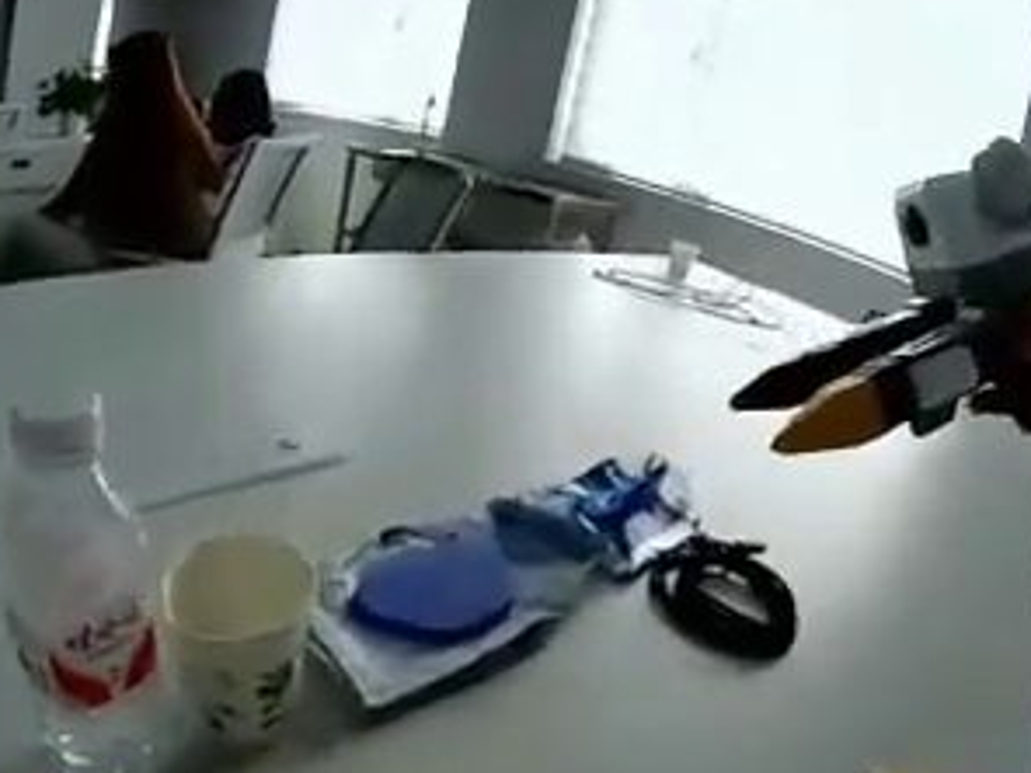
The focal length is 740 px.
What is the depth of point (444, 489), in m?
0.57
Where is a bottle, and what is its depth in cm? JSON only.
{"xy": [71, 544], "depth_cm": 21.9}
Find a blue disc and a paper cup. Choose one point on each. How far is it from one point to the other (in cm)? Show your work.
Blue disc: pixel (430, 590), depth: about 44.0 cm
Paper cup: pixel (242, 590), depth: about 32.7 cm
Gap in the image plane: about 8.2 cm
Depth gap = 44.0 - 32.7 = 11.3 cm
Distance = sqrt(gap in the image plane^2 + depth gap^2) = sqrt(8.2^2 + 11.3^2) = 14.0 cm
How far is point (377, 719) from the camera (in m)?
0.35
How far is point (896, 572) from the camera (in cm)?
59.3
